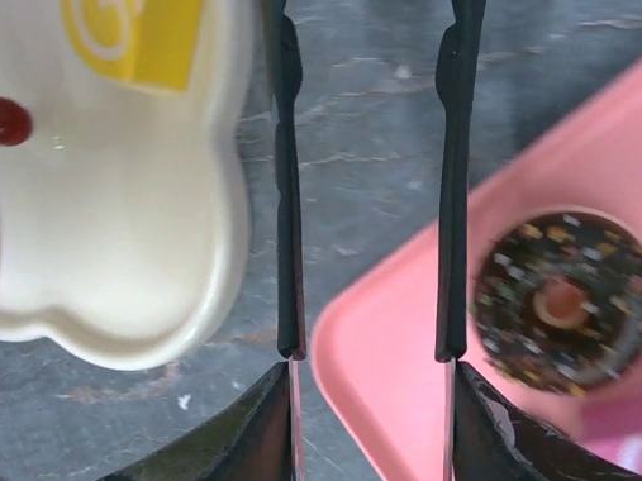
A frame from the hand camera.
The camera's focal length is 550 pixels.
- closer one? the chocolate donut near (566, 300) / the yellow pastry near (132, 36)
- the chocolate donut
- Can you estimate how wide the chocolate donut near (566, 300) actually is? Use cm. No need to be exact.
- 6 cm
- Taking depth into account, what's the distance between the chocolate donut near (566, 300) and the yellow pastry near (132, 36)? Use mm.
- 200 mm
